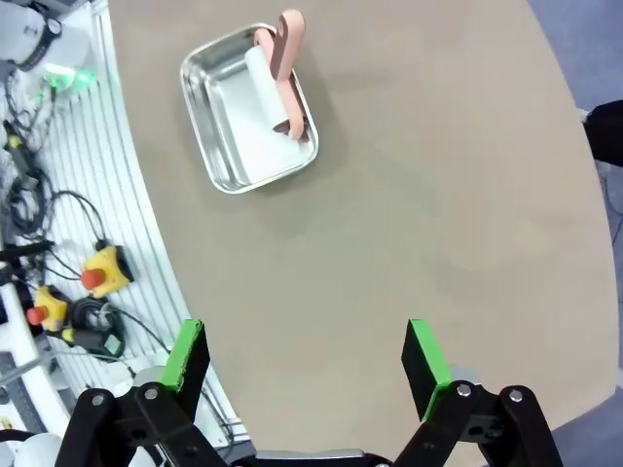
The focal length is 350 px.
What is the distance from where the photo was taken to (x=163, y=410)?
83mm

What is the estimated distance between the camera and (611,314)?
1.255 feet

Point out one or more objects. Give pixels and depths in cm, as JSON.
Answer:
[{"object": "pan", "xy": [244, 108], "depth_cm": 42.0}, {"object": "table", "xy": [438, 175], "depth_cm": 39.9}]

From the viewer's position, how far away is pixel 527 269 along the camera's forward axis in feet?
1.297

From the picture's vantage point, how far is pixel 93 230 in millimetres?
629

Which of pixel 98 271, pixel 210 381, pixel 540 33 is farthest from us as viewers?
pixel 210 381

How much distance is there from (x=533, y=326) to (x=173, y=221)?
0.507 metres

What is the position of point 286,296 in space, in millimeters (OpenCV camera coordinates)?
(-33, 72, 439)

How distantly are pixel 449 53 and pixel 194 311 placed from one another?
478 mm

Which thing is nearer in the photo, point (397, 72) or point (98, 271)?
point (397, 72)

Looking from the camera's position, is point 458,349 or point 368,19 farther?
point 458,349

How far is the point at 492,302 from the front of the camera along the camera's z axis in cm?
40.6

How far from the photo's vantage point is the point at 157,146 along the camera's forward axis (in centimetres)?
44.3

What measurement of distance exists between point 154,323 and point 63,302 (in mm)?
244

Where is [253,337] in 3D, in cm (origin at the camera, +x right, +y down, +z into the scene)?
(-7.8, 13.0, 45.1)

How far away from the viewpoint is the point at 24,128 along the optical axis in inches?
24.65

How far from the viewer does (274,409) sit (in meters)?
0.461

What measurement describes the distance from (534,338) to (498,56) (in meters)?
0.377
